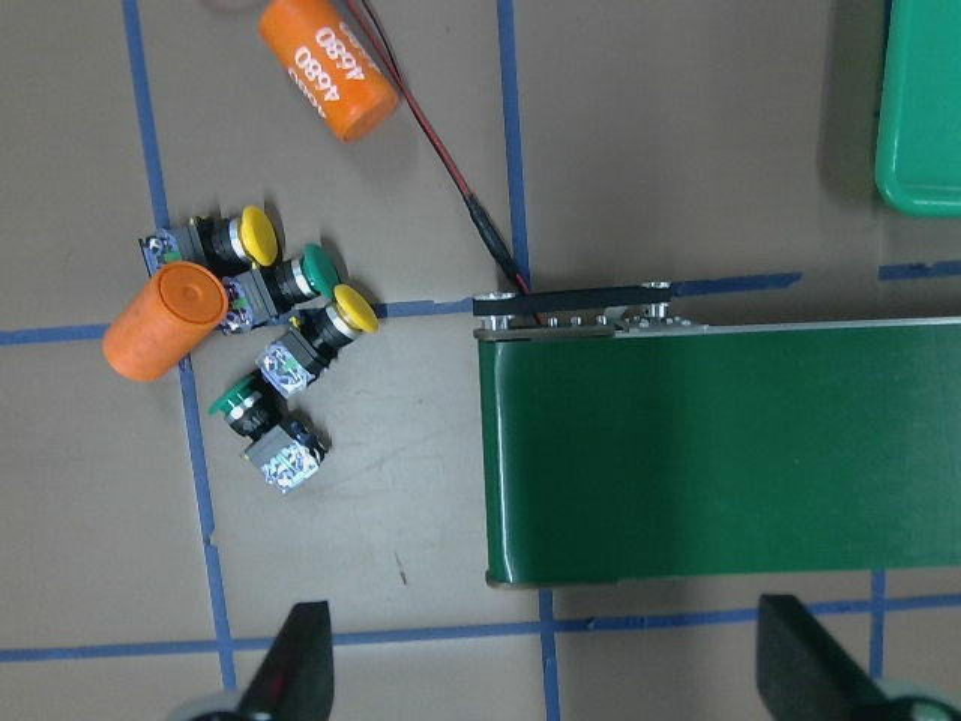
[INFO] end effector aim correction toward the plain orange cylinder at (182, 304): 7.7 in to the left and 2.5 in up
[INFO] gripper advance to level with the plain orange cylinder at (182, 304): 10.5 in
